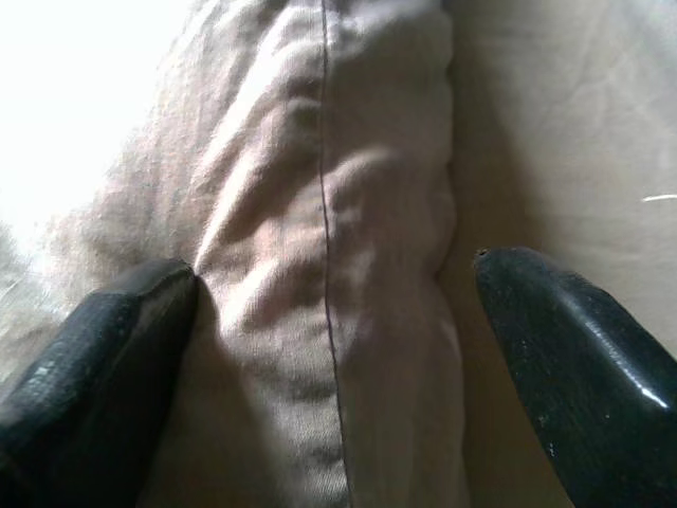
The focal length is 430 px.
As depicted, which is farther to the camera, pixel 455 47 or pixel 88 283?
pixel 455 47

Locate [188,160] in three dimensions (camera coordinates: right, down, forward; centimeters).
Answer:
(-3.7, -2.3, 10.4)

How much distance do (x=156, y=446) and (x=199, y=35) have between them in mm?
100

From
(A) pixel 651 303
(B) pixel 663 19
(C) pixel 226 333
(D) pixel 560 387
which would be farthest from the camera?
(B) pixel 663 19

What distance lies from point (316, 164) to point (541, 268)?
56mm

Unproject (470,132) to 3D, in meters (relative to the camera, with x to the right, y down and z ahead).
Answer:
(0.068, -0.062, 0.216)

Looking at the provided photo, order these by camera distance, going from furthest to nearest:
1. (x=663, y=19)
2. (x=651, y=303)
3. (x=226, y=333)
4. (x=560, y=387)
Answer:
(x=663, y=19) → (x=651, y=303) → (x=226, y=333) → (x=560, y=387)

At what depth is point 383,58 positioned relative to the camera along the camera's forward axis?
0.132m

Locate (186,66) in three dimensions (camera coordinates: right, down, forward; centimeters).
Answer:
(-3.9, -4.9, 10.9)

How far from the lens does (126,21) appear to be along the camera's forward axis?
11.8 centimetres

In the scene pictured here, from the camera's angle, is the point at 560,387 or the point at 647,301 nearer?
the point at 560,387

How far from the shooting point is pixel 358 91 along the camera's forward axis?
0.118 m

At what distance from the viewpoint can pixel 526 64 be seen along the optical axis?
0.228 meters

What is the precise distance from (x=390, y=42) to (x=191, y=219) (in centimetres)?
8.8

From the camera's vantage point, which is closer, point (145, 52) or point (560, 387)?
point (560, 387)

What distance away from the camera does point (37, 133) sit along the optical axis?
4.50 inches

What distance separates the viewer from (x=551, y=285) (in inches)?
2.91

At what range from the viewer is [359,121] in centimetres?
11.7

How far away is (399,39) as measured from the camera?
0.143m

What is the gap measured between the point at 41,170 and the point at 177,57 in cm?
4.7

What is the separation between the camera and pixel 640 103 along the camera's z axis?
0.212 meters

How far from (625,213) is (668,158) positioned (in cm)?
3.7
